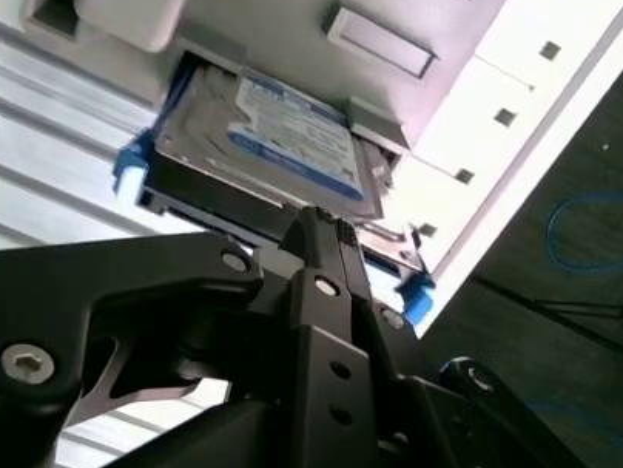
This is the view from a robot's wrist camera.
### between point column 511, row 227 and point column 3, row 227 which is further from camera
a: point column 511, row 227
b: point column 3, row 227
a

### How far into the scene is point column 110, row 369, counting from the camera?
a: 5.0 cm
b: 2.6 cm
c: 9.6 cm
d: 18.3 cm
c

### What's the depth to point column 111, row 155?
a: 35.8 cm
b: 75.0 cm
a

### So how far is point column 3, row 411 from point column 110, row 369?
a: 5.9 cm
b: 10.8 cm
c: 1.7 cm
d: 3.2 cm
d

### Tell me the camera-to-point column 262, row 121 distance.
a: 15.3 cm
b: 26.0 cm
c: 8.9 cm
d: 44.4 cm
b

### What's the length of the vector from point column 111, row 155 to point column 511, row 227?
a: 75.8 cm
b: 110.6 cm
b

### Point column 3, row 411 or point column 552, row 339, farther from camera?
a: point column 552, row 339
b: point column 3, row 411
a

